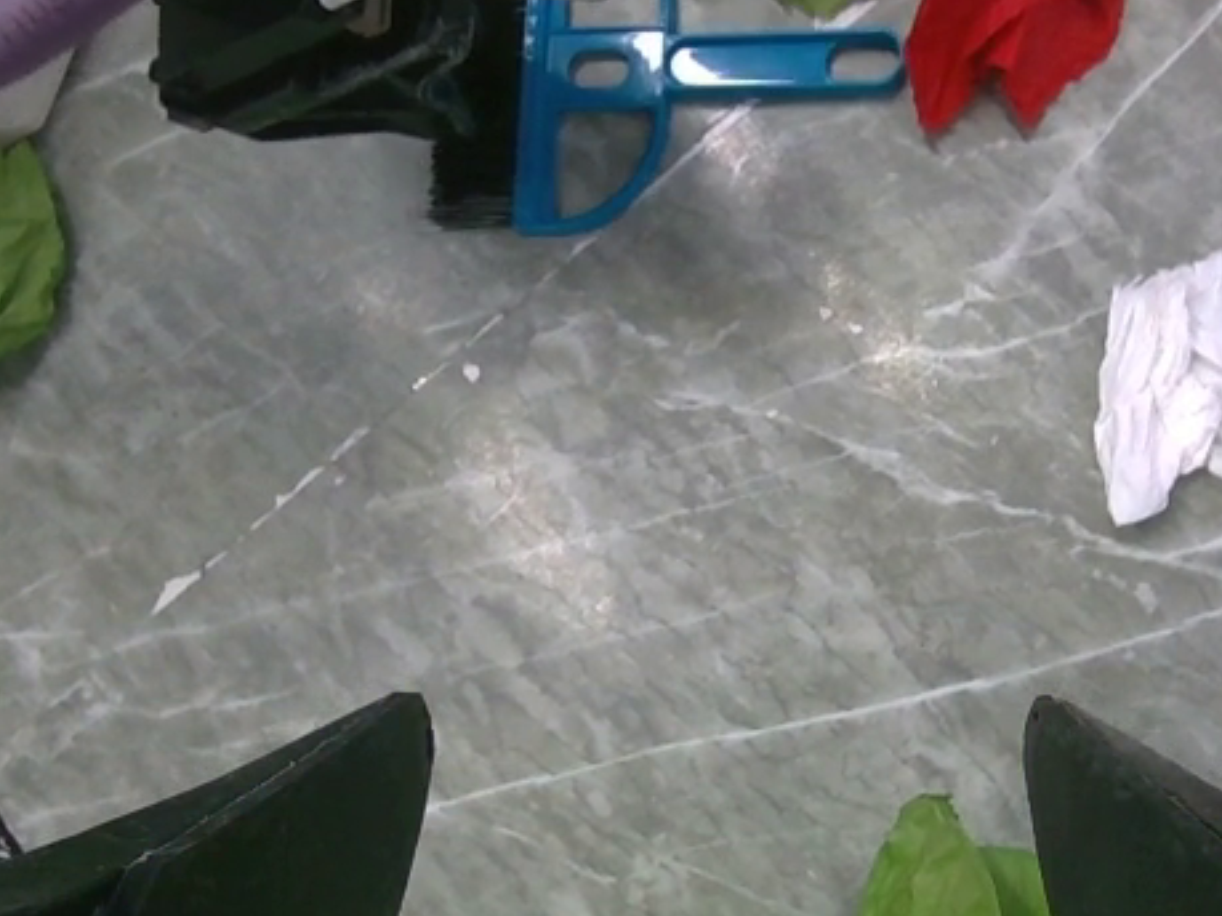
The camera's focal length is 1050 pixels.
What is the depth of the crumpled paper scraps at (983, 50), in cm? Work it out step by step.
Real span ≈ 6.3 cm
Edge pixels: (906, 50), (1111, 50)
Span in the image = 1111 − 906 = 205 px
Depth = focal length × real span / span in the image = 1050 × 6.3 / 205 = 32.3 cm
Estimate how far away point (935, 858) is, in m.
0.209
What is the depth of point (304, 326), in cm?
36.6
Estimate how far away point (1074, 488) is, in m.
0.318
